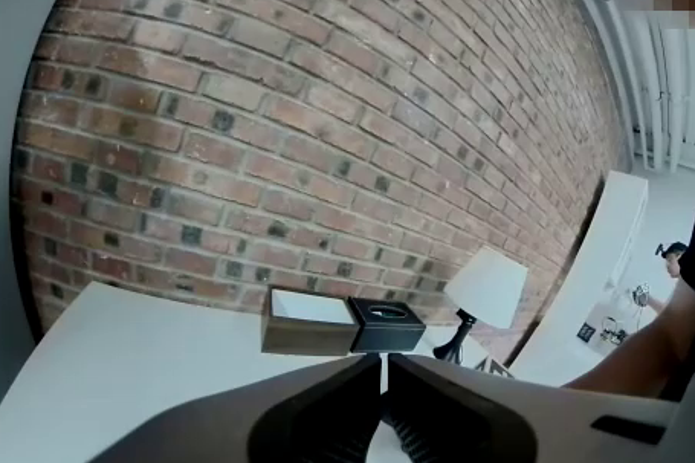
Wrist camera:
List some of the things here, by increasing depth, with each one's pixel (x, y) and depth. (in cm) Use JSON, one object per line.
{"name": "wooden box", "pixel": [295, 321], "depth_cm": 42.9}
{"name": "black tissue box", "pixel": [385, 326], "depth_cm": 55.2}
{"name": "table lamp", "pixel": [488, 289], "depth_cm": 56.8}

